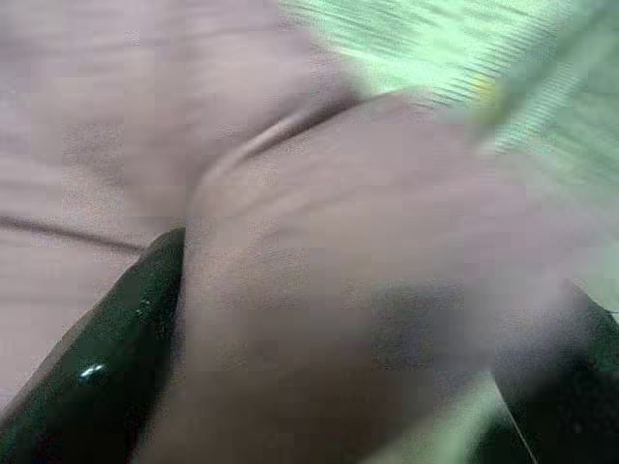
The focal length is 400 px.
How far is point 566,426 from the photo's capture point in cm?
6.6

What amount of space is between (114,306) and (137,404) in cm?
1.7

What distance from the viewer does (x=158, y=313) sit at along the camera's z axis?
6.7cm

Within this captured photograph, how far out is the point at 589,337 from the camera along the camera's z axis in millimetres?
65

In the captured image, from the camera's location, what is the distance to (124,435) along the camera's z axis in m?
0.065

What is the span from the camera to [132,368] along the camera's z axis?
0.207ft

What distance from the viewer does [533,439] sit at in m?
0.074

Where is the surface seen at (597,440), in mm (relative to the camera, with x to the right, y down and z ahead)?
(45, 33, 62)

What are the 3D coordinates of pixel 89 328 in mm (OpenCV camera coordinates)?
(-35, 15, 62)

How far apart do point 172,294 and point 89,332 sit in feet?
0.045

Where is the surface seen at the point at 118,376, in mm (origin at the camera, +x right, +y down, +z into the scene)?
(-30, 22, 60)

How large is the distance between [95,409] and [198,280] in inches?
0.98

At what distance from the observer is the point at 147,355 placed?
0.066m

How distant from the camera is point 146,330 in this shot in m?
0.064

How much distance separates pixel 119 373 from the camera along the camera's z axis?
2.36 inches

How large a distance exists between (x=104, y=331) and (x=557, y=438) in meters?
0.078
